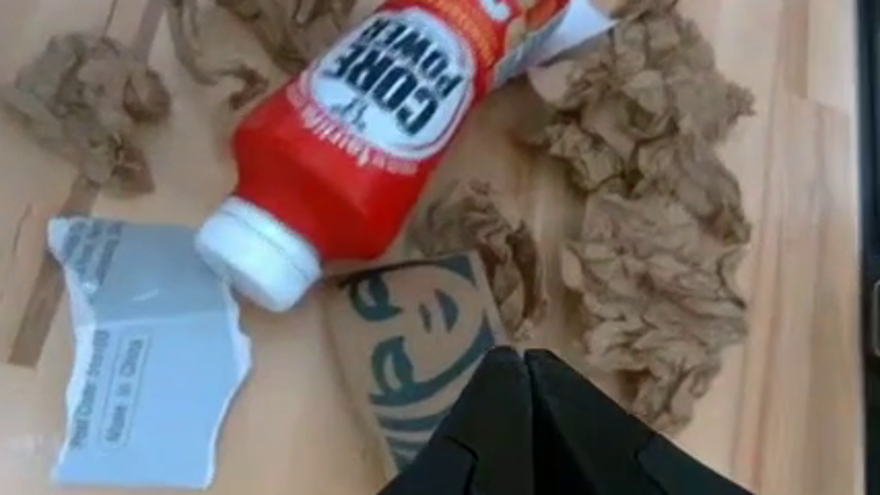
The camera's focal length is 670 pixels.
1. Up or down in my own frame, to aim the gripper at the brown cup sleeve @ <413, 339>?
Down.
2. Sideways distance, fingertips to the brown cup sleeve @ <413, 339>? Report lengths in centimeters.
Left by 3.0 centimeters.
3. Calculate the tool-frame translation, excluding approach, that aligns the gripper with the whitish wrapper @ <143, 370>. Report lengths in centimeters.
Left by 12.1 centimeters; down by 5.6 centimeters.
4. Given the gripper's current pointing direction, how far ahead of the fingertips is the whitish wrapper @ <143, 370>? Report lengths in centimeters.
10.4 centimeters.
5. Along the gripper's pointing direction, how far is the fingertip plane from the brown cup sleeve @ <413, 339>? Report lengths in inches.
5.0 inches.
